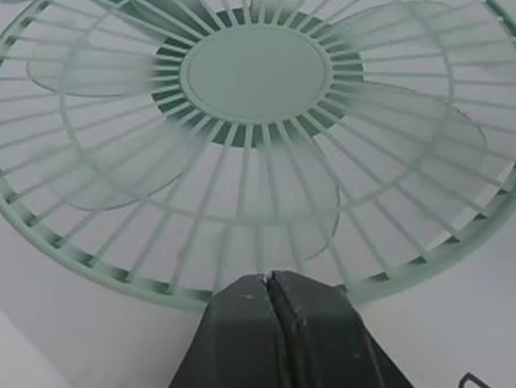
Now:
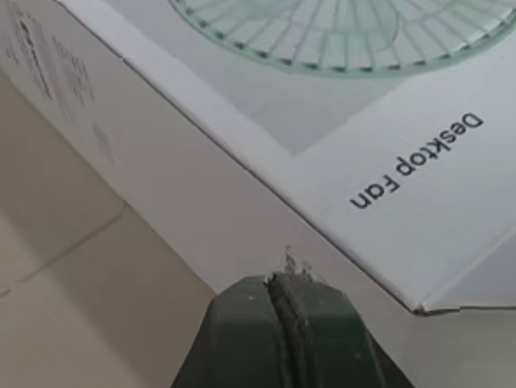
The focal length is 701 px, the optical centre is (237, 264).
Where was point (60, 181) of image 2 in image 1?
out of view
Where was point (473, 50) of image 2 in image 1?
[460, 245]
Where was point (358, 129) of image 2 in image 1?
out of view
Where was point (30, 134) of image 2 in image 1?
out of view
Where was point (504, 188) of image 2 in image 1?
out of view
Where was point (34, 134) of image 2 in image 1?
out of view
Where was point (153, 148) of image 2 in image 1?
out of view
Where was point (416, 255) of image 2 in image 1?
out of view
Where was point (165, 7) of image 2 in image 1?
out of view
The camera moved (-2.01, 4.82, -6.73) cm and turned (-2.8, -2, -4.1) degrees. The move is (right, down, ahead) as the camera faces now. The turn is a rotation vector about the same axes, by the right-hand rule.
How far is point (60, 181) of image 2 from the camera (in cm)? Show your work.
In image 1: out of view, so can't triangulate
Depth: about 26.3 cm
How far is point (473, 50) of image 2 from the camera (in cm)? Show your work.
In image 1: (460, 245)
Lens distortion: small
Corrected for the turn = (460, 245) rotated by (2.8, 2, 4.1) degrees = (490, 227)
Disparity in y = 227 - 50 = 177 px
Pixels from centre = 227 - 264 = -37 px
Depth = (focal length * move down - pixels from centre * move ahead) / disparity = (701 * 4.82 - (-37) * (-6.73)) / 177 = (3378.82 - 249.01) / 177 = 3129.81 / 177 = 17.7 cm
